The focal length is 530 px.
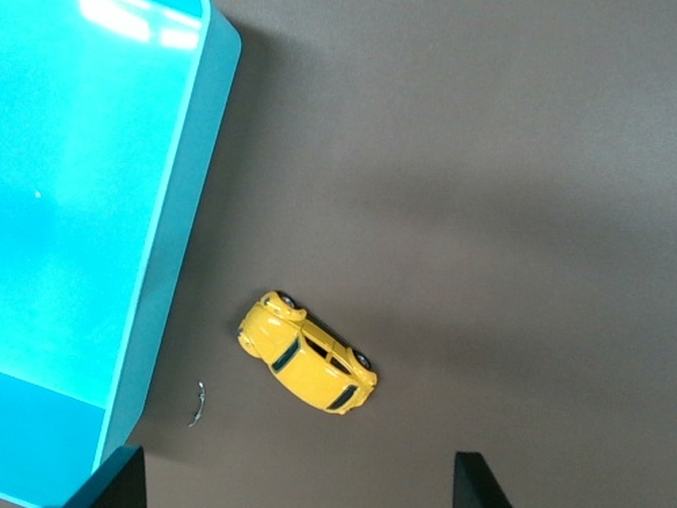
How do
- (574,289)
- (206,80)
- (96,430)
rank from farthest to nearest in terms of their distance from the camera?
(96,430) > (574,289) > (206,80)

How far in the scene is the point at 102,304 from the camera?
38.6 centimetres

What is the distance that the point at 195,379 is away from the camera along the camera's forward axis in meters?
0.399

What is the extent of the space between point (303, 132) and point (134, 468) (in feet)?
0.814

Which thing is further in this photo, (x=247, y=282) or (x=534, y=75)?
(x=247, y=282)

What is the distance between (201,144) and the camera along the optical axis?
307mm

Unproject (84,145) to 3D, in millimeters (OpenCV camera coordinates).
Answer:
(-172, -73, 356)

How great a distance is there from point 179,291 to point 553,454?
1.013 feet

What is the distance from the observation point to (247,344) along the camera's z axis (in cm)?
36.7

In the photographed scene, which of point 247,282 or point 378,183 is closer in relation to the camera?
point 378,183

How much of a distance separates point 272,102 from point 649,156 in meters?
0.242

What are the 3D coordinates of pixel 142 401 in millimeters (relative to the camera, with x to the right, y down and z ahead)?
(-150, 113, 393)

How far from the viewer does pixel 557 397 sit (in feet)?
1.257

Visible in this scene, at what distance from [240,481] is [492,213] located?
29.0 cm

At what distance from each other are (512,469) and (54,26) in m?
0.450

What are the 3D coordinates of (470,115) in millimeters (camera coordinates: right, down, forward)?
(83, -87, 336)

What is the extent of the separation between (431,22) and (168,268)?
0.222 m

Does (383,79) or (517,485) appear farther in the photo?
(517,485)

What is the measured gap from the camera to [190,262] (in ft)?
1.227

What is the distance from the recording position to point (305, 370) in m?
0.351

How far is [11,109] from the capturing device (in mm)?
353

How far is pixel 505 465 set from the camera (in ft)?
1.315

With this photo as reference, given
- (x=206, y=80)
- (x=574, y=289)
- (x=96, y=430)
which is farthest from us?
(x=96, y=430)
